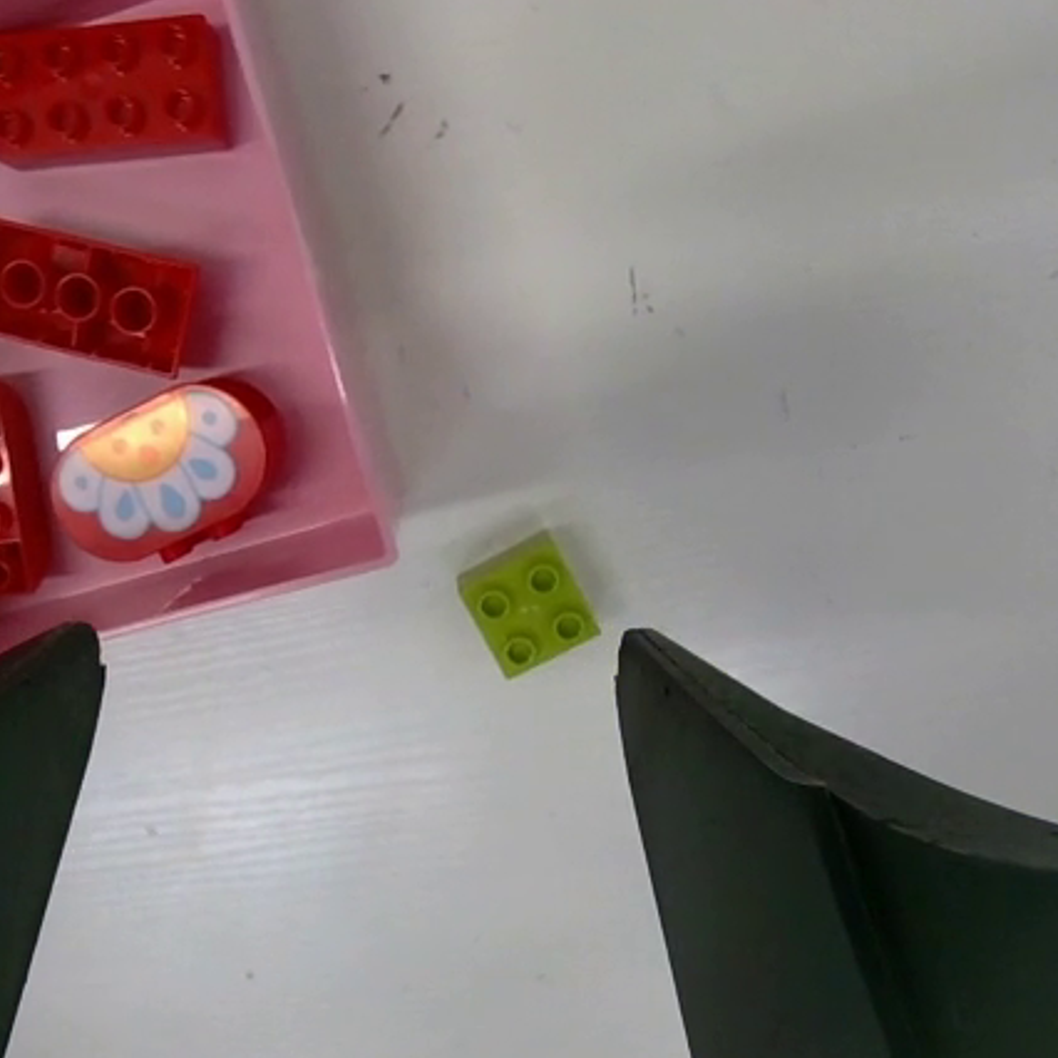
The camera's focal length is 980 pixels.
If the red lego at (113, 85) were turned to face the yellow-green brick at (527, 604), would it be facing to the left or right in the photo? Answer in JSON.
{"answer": "right"}

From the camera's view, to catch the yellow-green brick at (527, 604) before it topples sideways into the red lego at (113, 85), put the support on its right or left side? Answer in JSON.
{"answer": "left"}

